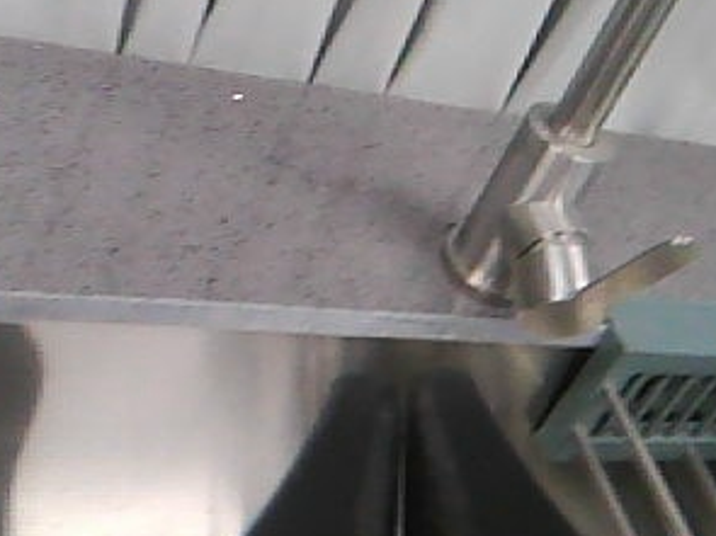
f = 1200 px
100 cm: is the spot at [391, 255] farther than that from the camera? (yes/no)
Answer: No.
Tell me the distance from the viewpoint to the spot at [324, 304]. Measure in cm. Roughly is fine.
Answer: 55 cm.
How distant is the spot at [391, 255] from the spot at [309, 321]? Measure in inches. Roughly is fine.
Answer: 3 in.
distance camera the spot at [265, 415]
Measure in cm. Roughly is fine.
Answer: 57 cm.
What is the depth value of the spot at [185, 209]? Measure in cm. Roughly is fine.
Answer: 56 cm.
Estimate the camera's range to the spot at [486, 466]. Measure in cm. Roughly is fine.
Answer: 10 cm.
